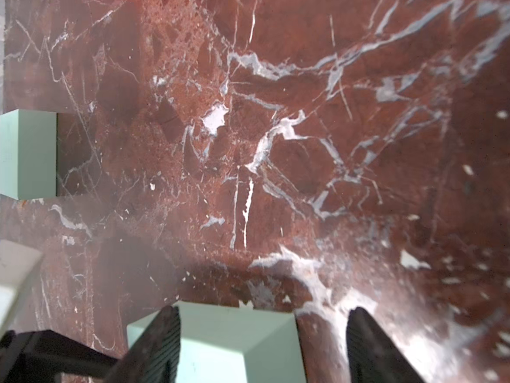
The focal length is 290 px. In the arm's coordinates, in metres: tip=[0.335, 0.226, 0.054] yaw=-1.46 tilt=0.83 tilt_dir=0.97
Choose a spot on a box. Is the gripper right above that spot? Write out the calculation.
Box: at (236, 350)
Where the gripper would land: (327, 278)
Offset right in the image ≈ -0.019 m
Offset up in the image ≈ -0.021 m
Image right, in the arm's axes = (cos(yaw), sin(yaw)) = (cos(-1.46), sin(-1.46)) = (0.111, -0.994)
Image up, in the arm's axes = (-sin(yaw), cos(yaw)) = (0.994, 0.111)
Move = offset right × image right + offset up × image up = -0.019 × (0.111, -0.994) + (-0.021) × (0.994, 0.111) = (-0.023, 0.017) m
Target = tip + move = (0.335, 0.226) + (-0.023, 0.017) = (0.312, 0.243) m
Distance to move = √((-0.023)² + 0.017²) = 0.029 m
Lined up (within 0.02 m)? 0.029 ≥ 0.02, so no
